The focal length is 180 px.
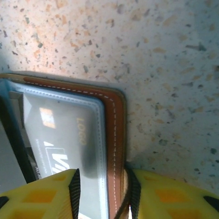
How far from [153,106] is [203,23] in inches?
1.22

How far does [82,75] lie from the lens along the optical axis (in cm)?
7.9

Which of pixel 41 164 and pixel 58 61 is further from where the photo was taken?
pixel 41 164

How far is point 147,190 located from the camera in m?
0.067

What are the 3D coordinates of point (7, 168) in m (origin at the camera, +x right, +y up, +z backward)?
(-0.068, -0.039, -0.115)

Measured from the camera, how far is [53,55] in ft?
0.265

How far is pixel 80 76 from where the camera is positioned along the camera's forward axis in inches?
3.12

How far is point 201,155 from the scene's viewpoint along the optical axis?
69mm

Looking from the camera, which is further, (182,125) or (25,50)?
(25,50)

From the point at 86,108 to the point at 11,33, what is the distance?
56mm

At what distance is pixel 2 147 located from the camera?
0.358 feet

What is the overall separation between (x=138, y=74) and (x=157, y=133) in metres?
0.026

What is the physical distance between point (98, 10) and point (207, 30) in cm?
3.5

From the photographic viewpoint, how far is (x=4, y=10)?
8.2 centimetres

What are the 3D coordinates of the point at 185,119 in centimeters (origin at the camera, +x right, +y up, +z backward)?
(2.8, -0.3, -6.6)

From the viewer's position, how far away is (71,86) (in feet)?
0.265
